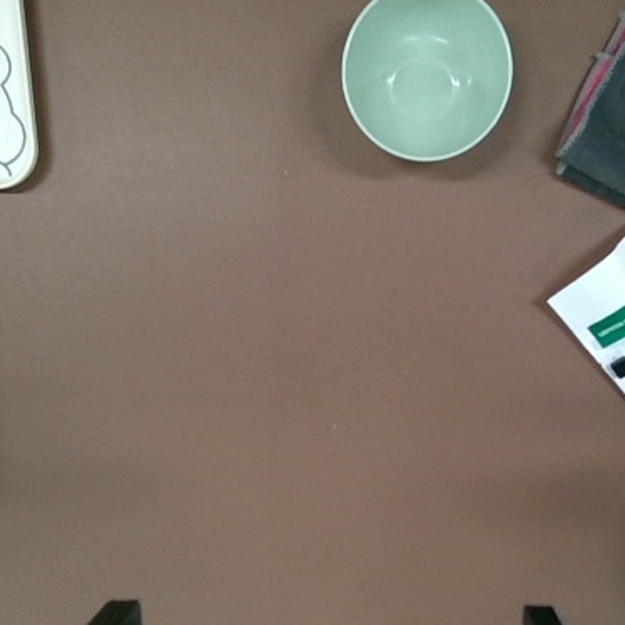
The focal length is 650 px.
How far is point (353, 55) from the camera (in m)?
0.457
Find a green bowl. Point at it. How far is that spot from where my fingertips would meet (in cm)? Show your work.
Where the fingertips would meet: at (337, 621), depth ~ 16.4 cm
Green bowl: at (426, 55), depth ~ 48.4 cm
Ahead = object depth - fingertip depth = 48.4 - 16.4 = 32.0 cm
Right of the fingertips ~ 4.6 cm
Down from the fingertips ~ -30.8 cm
Straight-line distance = sqrt(ahead**2 + right**2 + down**2) = sqrt(32.0**2 + 4.6**2 + (-30.8)**2) = 44.7 cm
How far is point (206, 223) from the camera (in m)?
0.523
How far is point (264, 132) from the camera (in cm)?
50.9
